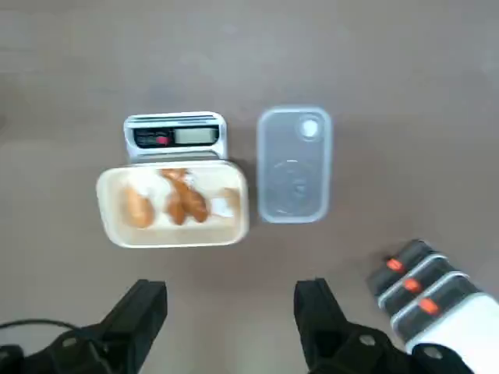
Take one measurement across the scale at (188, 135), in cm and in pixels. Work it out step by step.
True span: about 15.4 cm
Edges: (126, 139), (226, 134)
Apparent span = sqrt((226 - 126)^2 + (139 - 134)^2) = 100 px
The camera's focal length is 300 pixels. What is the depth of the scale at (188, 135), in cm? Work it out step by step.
Depth = focal length * true span / apparent span = 300 * 15.4 / 100 = 46.2 cm
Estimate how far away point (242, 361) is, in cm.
62.2
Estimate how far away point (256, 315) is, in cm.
58.4
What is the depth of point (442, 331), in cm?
40.1
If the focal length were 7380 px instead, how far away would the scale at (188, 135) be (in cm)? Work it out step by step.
Depth = focal length * true span / apparent span = 7380 * 15.4 / 100 = 1136.5 cm
